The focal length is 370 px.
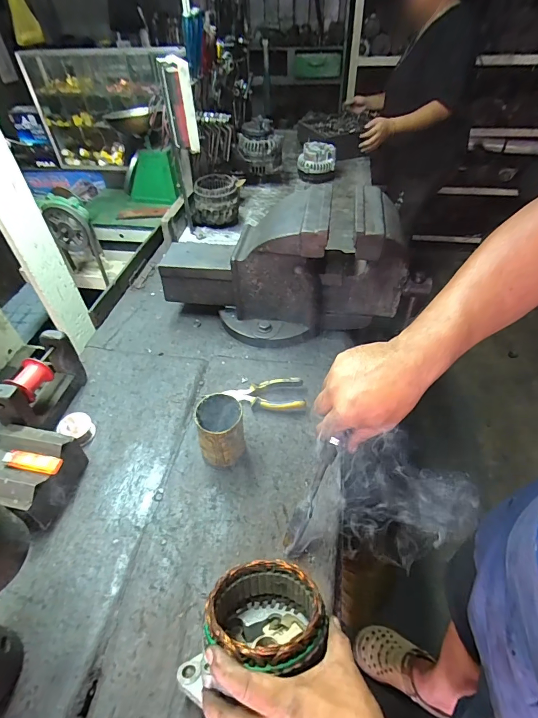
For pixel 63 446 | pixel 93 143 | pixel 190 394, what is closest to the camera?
pixel 63 446

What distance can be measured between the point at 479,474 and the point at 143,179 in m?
1.80

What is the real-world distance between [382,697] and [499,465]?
3.235ft

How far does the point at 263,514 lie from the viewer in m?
0.57

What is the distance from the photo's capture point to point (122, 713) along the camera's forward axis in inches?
16.51

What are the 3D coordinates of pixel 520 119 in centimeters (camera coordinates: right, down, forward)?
(145.4, -138.0, 212.3)

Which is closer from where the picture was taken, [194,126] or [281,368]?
[281,368]

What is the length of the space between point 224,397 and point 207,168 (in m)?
0.93

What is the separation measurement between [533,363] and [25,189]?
2.21m

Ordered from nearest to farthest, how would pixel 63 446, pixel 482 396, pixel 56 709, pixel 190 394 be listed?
pixel 56 709 → pixel 63 446 → pixel 190 394 → pixel 482 396

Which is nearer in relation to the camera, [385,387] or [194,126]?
[385,387]

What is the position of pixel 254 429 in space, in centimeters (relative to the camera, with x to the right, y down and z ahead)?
(-2.7, 13.1, 68.1)

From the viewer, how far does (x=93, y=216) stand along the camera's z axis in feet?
4.59

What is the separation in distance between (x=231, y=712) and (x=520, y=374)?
2014 mm

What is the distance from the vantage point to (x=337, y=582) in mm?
515

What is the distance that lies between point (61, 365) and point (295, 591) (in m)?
0.56

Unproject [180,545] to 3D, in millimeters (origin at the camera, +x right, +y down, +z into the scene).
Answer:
(-130, 274, 541)

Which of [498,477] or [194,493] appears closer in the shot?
[194,493]

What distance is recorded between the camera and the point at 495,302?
37.1 cm

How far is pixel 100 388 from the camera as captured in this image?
0.75 meters

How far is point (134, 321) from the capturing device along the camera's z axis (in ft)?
2.98

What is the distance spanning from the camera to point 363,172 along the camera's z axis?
1.49m

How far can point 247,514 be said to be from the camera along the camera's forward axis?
0.57m
